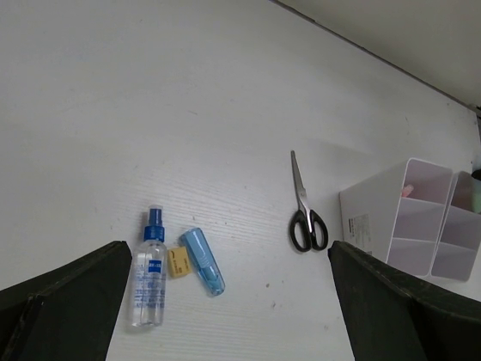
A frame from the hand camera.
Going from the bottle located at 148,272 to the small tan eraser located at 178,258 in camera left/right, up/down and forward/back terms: 25 mm to the right, 10 mm up and 35 mm forward.
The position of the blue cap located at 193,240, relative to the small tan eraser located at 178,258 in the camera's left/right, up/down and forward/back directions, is 16 mm to the right, 20 mm up and 12 mm forward.
